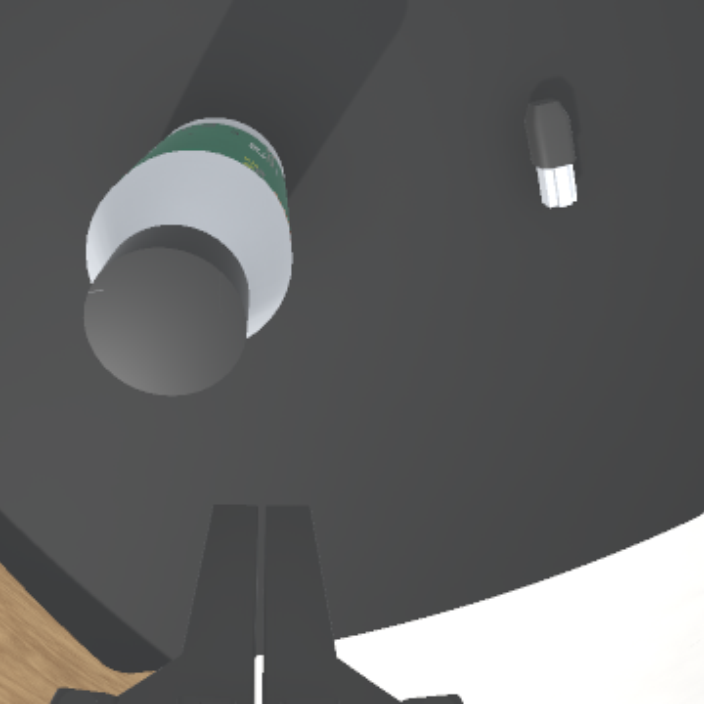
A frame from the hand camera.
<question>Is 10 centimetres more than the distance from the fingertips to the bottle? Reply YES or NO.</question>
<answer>YES</answer>
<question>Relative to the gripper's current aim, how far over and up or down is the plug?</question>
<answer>Right by 9.7 centimetres, up by 5.0 centimetres</answer>
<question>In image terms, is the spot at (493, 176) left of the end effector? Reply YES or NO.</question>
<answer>NO</answer>
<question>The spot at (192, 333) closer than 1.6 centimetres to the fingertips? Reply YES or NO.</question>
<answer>NO</answer>
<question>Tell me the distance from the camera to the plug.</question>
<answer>17.4 centimetres</answer>
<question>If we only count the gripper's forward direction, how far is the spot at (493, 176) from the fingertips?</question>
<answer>12.9 centimetres</answer>
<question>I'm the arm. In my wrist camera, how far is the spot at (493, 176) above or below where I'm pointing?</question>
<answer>Up by 3.7 centimetres</answer>
